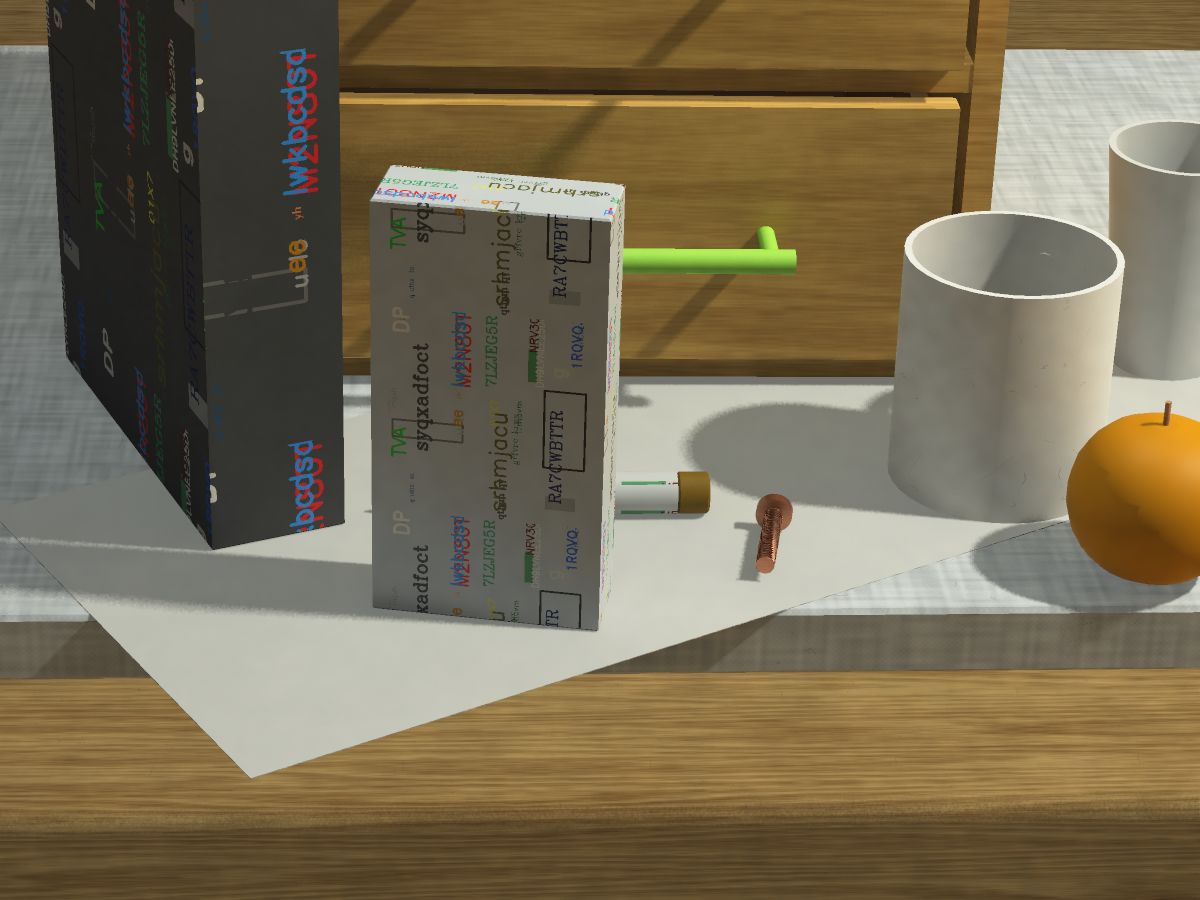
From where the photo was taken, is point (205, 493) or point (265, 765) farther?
point (205, 493)

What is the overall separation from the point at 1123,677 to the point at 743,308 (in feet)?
4.606

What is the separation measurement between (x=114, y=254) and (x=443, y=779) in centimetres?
127.9

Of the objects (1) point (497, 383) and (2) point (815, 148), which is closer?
(1) point (497, 383)

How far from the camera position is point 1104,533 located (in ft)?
4.060

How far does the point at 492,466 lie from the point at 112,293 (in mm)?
231

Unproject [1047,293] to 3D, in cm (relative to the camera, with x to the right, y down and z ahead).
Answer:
(19.4, -6.8, 134.9)

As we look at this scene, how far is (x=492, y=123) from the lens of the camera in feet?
4.431

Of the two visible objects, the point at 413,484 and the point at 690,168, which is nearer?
the point at 413,484

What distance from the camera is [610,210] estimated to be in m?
1.146

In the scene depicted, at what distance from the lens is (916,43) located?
1343 mm

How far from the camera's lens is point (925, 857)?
2.466m

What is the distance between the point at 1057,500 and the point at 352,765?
1336 mm

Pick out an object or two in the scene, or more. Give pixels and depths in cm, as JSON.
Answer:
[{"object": "box", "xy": [494, 394], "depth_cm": 117.8}, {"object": "bolt", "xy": [772, 524], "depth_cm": 127.7}]

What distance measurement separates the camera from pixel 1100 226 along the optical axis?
62.81 inches

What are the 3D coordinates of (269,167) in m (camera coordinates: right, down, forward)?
(-0.128, -0.109, 1.204)

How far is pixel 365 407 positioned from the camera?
1.388m

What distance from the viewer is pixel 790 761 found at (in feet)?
8.481
